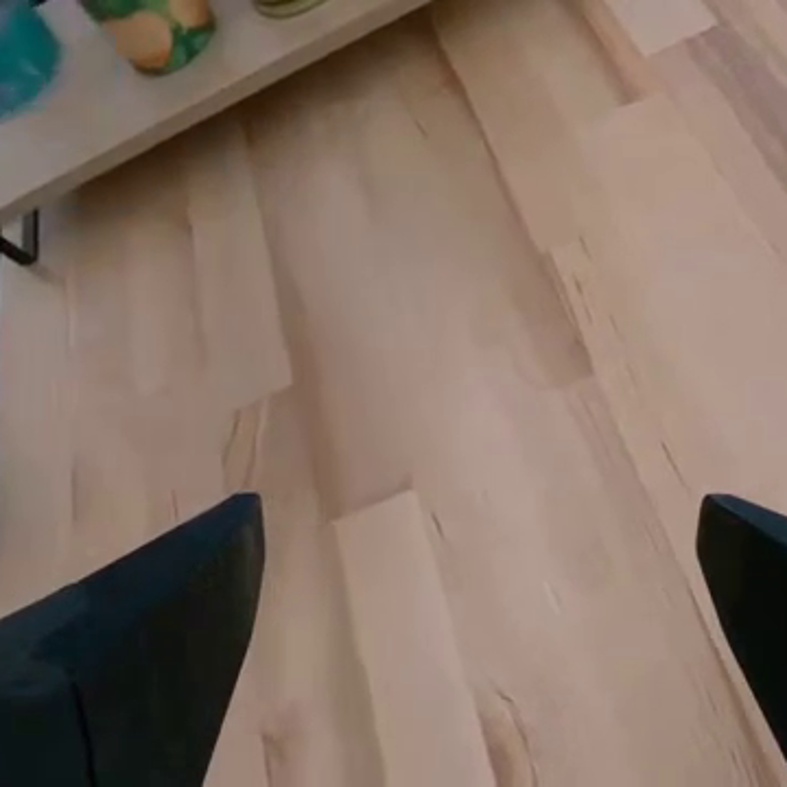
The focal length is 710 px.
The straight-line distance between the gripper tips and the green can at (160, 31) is 16.6 in.
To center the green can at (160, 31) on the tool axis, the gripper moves 6.6 in left and 4.4 in up.
